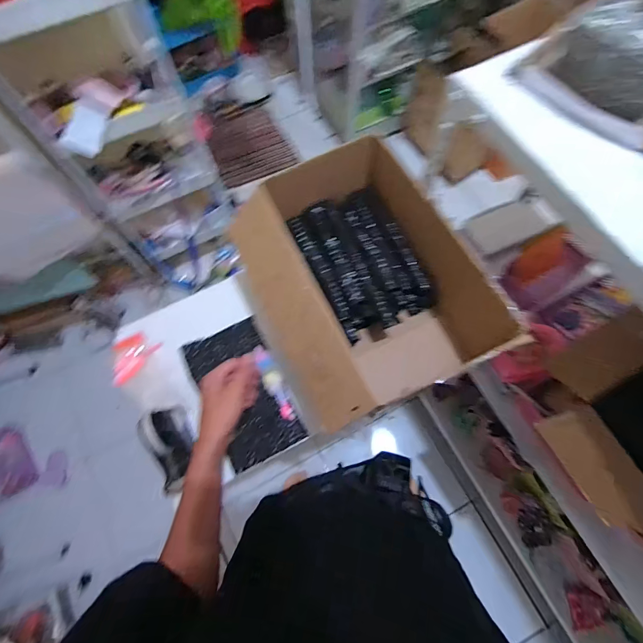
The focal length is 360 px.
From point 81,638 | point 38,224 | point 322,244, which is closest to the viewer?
point 81,638

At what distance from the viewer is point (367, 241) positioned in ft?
2.393

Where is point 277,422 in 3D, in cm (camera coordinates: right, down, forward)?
(-8.5, 19.5, 69.8)

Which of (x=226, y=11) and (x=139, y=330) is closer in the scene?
(x=139, y=330)

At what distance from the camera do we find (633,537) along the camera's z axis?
0.666 m

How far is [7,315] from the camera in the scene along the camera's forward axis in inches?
51.36

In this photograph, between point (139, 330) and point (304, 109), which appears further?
point (304, 109)

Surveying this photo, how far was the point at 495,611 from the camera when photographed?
1.164 metres

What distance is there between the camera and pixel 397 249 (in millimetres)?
724

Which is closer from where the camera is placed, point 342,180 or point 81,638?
point 81,638

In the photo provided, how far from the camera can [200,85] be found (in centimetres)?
179.9

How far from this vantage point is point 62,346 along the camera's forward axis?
1.402m

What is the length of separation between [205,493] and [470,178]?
1577 millimetres

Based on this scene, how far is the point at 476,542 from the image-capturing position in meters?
1.207

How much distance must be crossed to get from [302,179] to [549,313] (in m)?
0.614

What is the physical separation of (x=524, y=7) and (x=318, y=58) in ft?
2.709

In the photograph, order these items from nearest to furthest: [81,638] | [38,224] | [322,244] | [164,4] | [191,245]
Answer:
[81,638]
[322,244]
[38,224]
[191,245]
[164,4]

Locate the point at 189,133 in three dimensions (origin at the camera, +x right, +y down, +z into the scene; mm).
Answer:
(-372, -530, 1021)

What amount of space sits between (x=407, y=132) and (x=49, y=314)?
1702 mm

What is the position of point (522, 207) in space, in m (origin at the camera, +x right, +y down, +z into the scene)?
(0.441, -0.251, 0.793)

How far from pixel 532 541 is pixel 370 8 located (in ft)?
5.847

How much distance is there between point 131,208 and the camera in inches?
41.14

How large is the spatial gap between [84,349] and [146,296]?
12.33 inches
